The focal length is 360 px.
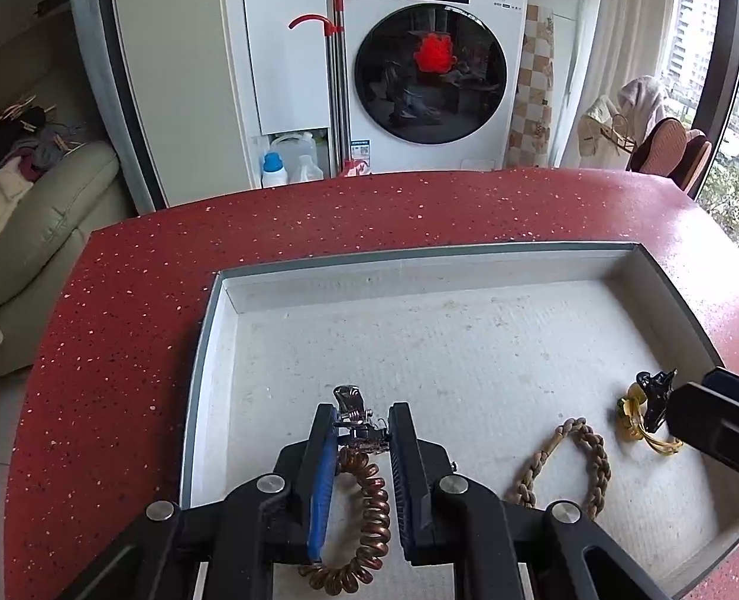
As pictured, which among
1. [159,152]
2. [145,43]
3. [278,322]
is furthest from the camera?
[159,152]

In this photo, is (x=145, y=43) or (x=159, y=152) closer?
(x=145, y=43)

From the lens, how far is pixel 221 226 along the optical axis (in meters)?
0.287

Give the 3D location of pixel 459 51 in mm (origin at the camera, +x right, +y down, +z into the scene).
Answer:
(276, -771, 913)

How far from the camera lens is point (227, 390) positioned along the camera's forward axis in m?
0.175

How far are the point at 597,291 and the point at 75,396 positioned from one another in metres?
0.365

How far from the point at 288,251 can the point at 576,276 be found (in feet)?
0.683

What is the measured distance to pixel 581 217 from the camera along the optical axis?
0.297 m

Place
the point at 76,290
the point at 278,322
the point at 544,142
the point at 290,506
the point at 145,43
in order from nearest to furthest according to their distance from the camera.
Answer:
the point at 290,506 → the point at 278,322 → the point at 76,290 → the point at 145,43 → the point at 544,142

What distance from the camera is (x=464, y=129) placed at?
44.06 inches

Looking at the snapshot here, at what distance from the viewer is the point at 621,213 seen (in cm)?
30.9

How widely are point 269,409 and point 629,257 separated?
0.262m

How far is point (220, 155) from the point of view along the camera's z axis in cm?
81.4

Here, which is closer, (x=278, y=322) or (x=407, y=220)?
(x=278, y=322)

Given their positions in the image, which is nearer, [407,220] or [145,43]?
[407,220]

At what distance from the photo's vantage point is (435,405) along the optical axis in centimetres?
17.1

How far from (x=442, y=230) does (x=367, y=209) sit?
0.065 m

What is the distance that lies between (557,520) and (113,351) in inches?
10.00

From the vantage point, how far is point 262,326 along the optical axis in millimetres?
206

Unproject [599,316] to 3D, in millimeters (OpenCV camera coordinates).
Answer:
(154, 9, 210)

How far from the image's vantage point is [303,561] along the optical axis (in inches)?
2.44

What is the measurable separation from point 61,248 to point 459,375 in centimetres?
78.8

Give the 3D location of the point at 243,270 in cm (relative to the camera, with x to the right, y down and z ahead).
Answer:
(-7.0, -1.7, 19.5)
